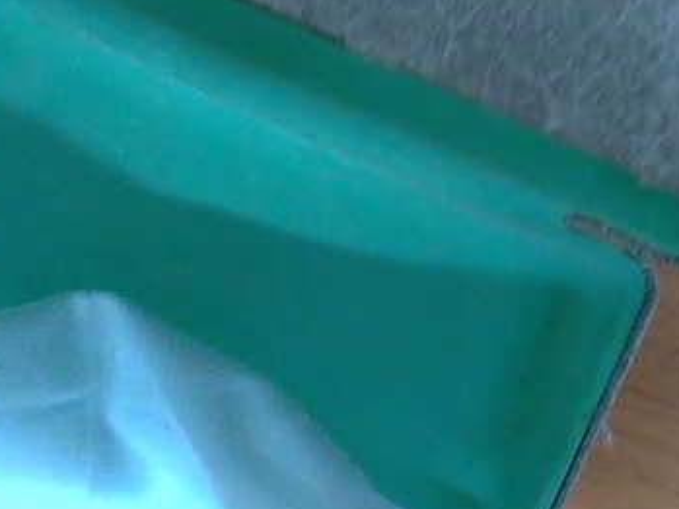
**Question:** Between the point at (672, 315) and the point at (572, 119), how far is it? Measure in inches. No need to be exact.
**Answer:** about 4 inches

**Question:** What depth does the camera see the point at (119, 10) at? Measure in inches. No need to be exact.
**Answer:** about 5 inches

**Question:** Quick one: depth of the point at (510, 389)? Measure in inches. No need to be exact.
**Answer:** about 5 inches

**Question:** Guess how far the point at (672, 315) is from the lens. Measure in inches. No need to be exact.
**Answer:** about 6 inches

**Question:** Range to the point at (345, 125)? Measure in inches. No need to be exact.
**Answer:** about 5 inches

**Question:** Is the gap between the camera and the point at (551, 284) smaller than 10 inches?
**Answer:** yes

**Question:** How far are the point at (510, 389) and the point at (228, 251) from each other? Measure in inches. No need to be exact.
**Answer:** about 2 inches

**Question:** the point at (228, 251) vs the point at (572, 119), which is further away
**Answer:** the point at (228, 251)

